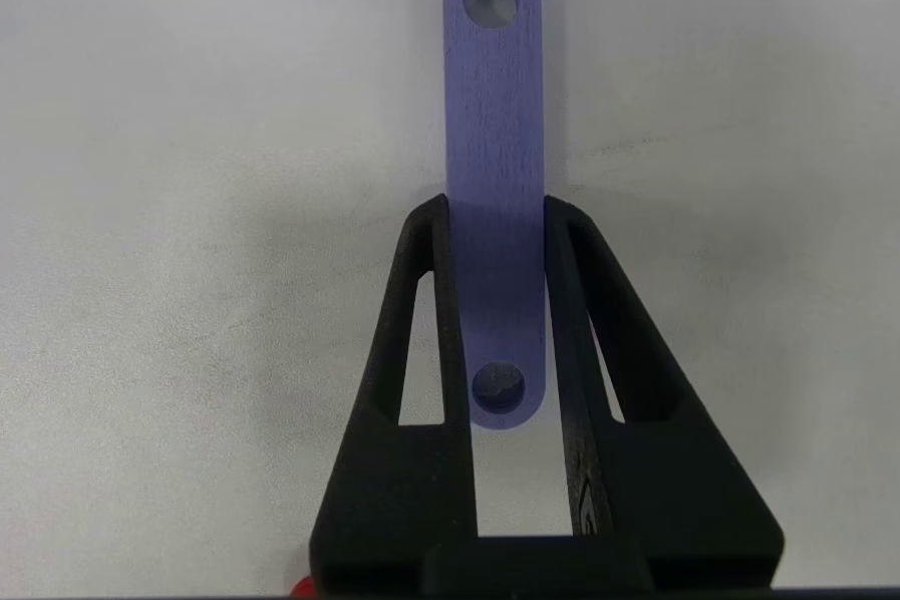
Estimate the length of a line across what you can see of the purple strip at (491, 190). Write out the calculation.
True size: about 1.7 cm
Edges: (446, 191), (543, 189)
Size in the image = sqrt((543 - 446)^2 + (191 - 189)^2) = 97 px
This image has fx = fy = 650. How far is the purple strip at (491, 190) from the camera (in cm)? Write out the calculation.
Depth = focal length * true size / size in the image = 650 * 1.7 / 97 = 11.4 cm
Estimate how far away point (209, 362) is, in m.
0.132
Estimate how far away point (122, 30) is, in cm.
12.8
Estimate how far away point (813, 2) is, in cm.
12.3
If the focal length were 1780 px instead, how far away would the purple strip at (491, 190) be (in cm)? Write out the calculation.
Depth = focal length * true size / size in the image = 1780 * 1.7 / 97 = 31.2 cm
